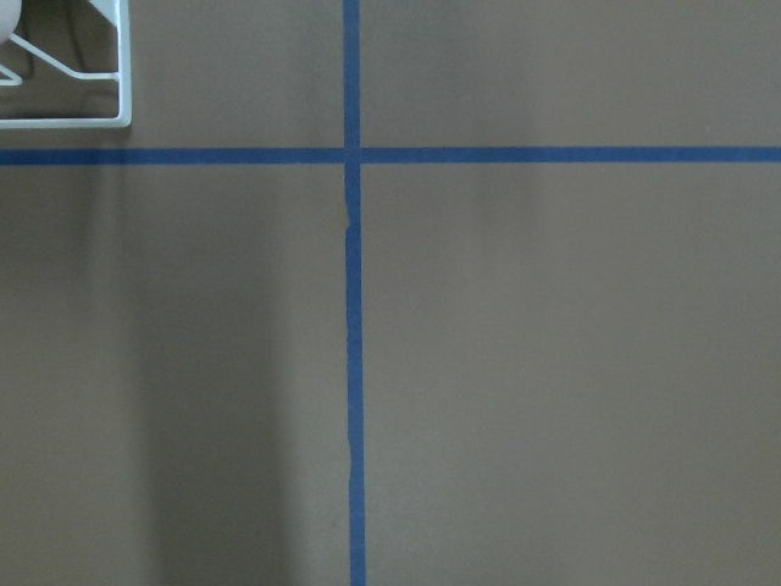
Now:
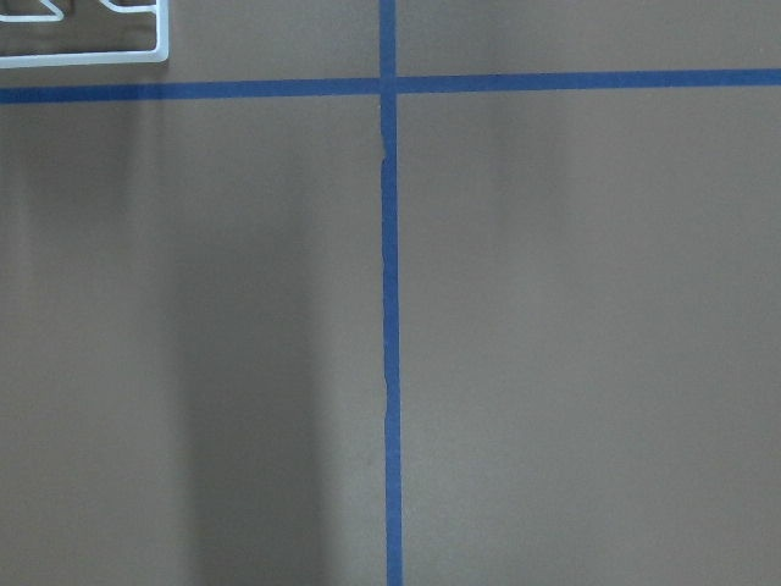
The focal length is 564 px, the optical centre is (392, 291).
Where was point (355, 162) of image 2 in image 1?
[319, 231]
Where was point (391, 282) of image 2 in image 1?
[354, 349]
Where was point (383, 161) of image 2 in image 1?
[347, 230]
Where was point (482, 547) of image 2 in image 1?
out of view
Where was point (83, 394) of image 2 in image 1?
[38, 463]
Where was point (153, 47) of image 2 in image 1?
[115, 114]
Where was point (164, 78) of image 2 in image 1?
[126, 144]
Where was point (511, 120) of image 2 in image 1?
[473, 191]
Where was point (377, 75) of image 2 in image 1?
[341, 145]
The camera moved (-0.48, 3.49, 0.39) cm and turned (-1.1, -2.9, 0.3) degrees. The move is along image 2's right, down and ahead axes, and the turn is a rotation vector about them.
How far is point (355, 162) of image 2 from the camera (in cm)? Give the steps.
Match in image 1: (319, 231)
Lens distortion: small
With the camera's turn undone = (319, 231) rotated by (1.1, 2.9, -0.3) degrees = (347, 221)
Parallax in y = 221 - 162 = 59 px
Pixels from centre = 221 - 291 = -70 px
Depth = (focal length * move down - pixels from centre * move ahead) / parallax = (564 * 3.49 - (-70) * 0.39) / 59 = (1968.36 - (-27.3)) / 59 = 1995.66 / 59 = 33.8 cm
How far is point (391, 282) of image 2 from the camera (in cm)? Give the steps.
Match in image 1: (354, 349)
Lens distortion: small
With the camera's turn undone = (354, 349) rotated by (1.1, 2.9, -0.3) degrees = (383, 338)
Parallax in y = 338 - 282 = 56 px
Pixels from centre = 338 - 291 = 47 px
Depth = (focal length * move down - pixels from centre * move ahead) / parallax = (564 * 3.49 - 47 * 0.39) / 56 = (1968.36 - 18.33) / 56 = 1950.03 / 56 = 34.8 cm
